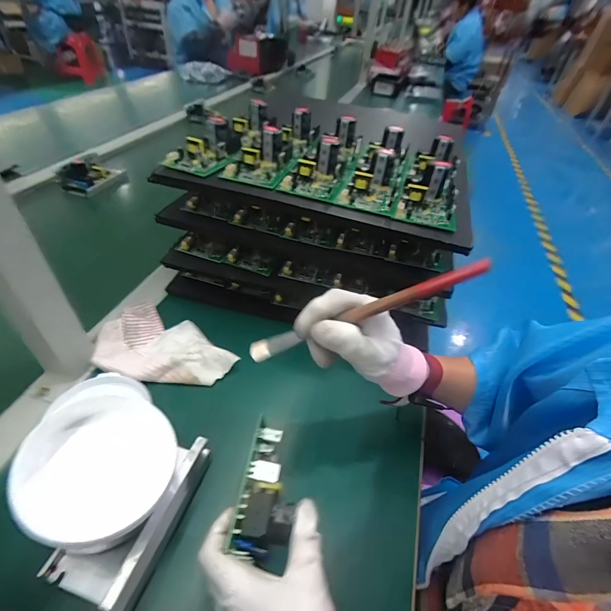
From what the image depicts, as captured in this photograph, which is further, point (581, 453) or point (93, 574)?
point (93, 574)

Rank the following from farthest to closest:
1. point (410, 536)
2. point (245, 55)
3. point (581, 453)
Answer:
point (245, 55), point (410, 536), point (581, 453)

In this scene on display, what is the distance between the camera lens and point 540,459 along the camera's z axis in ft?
0.66

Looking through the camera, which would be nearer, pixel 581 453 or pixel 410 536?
pixel 581 453

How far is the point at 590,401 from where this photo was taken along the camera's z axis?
234 mm

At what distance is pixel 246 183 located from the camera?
428 millimetres

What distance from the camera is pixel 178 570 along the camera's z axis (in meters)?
0.30

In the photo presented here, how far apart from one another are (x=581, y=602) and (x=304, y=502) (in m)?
0.17

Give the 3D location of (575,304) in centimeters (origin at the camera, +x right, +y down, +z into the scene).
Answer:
(138.2, -0.4, 175.3)

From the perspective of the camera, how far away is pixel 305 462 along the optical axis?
1.187ft

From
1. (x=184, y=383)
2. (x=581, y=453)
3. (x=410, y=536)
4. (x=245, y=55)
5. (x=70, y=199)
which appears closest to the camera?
(x=581, y=453)

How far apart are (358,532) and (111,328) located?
1.258 feet

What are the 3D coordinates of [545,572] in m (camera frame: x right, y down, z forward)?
(0.129, 0.144, 0.179)

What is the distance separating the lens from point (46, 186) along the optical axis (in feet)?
2.40

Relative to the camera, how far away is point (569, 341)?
0.28 m

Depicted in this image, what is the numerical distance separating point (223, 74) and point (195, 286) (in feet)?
5.03

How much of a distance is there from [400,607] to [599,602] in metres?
0.19

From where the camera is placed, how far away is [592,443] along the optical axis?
0.19m

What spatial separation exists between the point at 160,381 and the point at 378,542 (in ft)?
0.96

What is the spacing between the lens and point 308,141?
1.746ft

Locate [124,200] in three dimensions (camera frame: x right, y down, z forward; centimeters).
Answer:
(-41.2, -23.8, 77.4)

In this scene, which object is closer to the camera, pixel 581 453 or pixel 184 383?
pixel 581 453

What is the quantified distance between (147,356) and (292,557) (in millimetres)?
282
